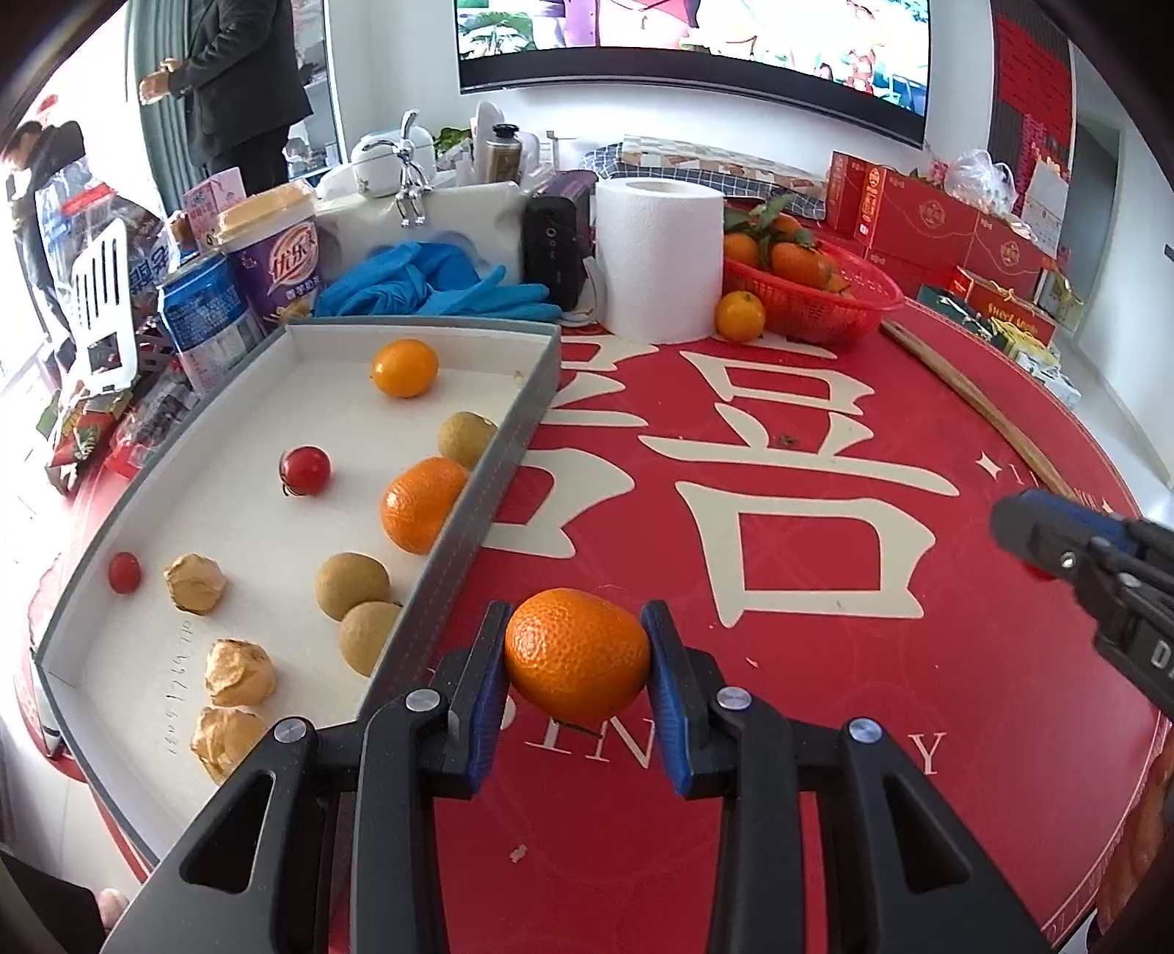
If you cropped rows off the top of the photo one at a time, which of the mandarin seen at [578, 655] or the paper roll would disappear first?
Options: the paper roll | the mandarin
the paper roll
Discarding the one that sits higher in the picture, which of the mandarin seen at [578, 655] or the paper roll is kept?
Options: the paper roll | the mandarin
the mandarin
Which would you need a bigger bag to carry, the mandarin seen at [578, 655] or the paper roll?
Options: the paper roll | the mandarin
the paper roll
Should a claim that the mandarin seen at [578, 655] takes up less space than the paper roll be corrected?
Options: no | yes
no
